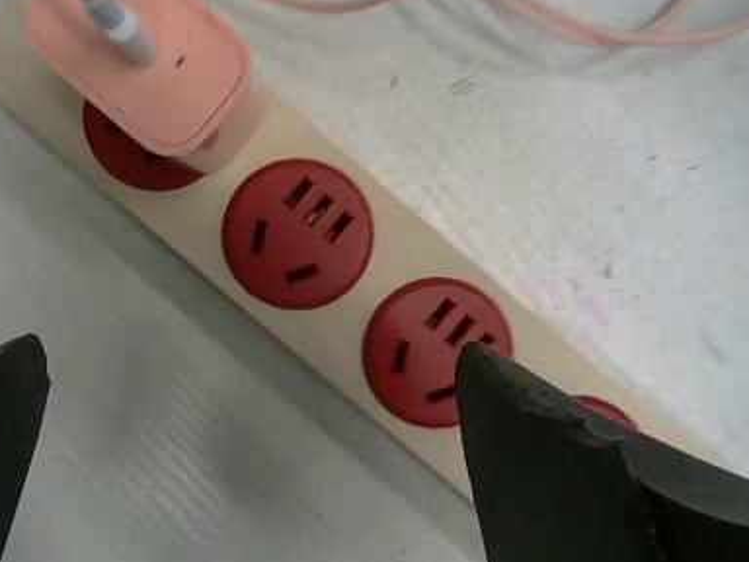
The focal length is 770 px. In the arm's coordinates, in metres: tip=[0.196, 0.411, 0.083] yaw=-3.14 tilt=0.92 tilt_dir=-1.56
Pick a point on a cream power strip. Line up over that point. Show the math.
Cream power strip: at (408, 303)
Where the gripper would land: (262, 341)
Offset right in the image: about 0.037 m
Offset up in the image: about 0.011 m
Image right, in the arm's axes = (cos(yaw), sin(yaw)) = (cos(-3.14), sin(-3.14)) = (-1.000, -0.002)
Image up, in the arm's axes = (-sin(yaw), cos(yaw)) = (0.002, -1.000)
Move = offset right * image right + offset up * image up = 0.037 * (-1.000, -0.002) + 0.011 * (0.002, -1.000) = (-0.037, -0.011) m
Target = tip + move = (0.196, 0.411) + (-0.037, -0.011) = (0.159, 0.400) m
Length of the move = sqrt((-0.037)^2 + (-0.011)^2) = 0.039 m
Lined up before the move (within 0.02 m)? 0.039 >= 0.02, so no
